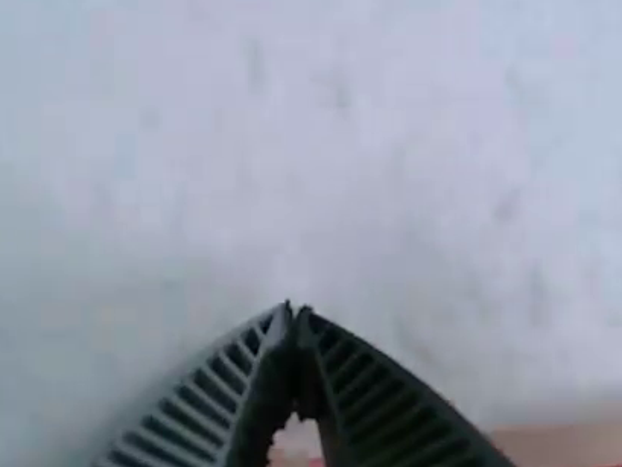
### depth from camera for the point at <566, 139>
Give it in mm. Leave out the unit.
153

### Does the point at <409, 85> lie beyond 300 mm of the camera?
nope

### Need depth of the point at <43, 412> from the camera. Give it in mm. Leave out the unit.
128

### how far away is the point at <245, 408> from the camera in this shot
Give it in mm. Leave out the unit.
98

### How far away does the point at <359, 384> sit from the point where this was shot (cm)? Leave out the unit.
10.2

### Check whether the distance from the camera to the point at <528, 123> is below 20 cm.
yep

